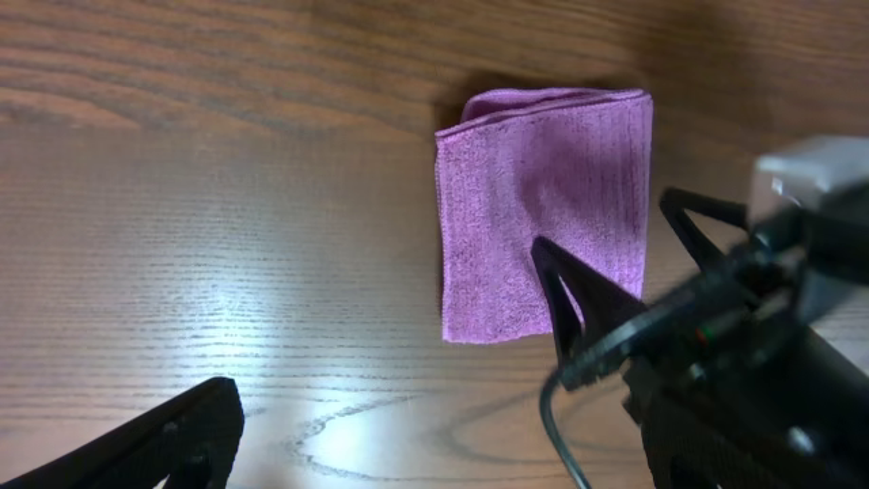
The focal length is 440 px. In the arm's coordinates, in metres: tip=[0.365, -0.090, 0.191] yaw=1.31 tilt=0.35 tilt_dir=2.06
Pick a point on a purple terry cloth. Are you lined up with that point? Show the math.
Purple terry cloth: pixel (545, 151)
Where the gripper would land: (355, 231)
Offset right in the picture ≈ 0.116 m
Offset up in the picture ≈ 0.051 m
Picture right, in the arm's axes = (cos(yaw), sin(yaw)) = (cos(1.31), sin(1.31)) = (0.258, 0.966)
Picture up, in the arm's axes = (-sin(yaw), cos(yaw)) = (-0.966, 0.258)
Move = offset right * picture right + offset up * picture up = 0.116 * (0.258, 0.966) + 0.051 * (-0.966, 0.258) = (-0.019, 0.125) m
Goal = tip + move = (0.365, -0.090) + (-0.019, 0.125) = (0.346, 0.035) m
Distance to move = sqrt((-0.019)^2 + 0.125^2) = 0.126 m
Lined up (within 0.02 m)? 0.126 >= 0.02, so no
